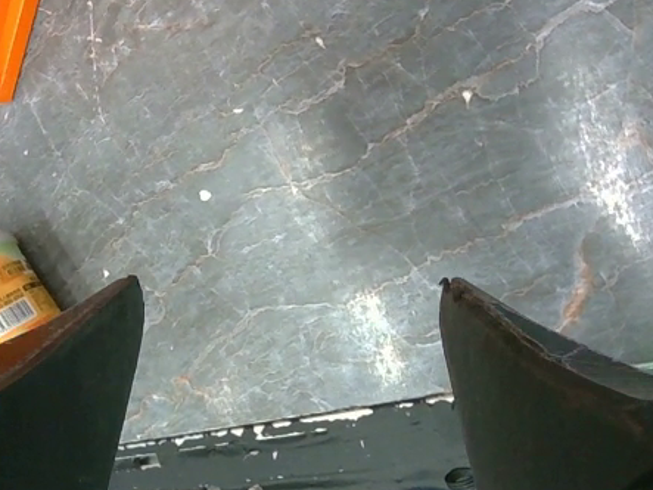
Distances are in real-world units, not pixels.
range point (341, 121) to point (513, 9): 9.6 cm
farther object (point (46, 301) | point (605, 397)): point (46, 301)
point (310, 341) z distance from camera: 34.5 cm
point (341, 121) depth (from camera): 30.2 cm
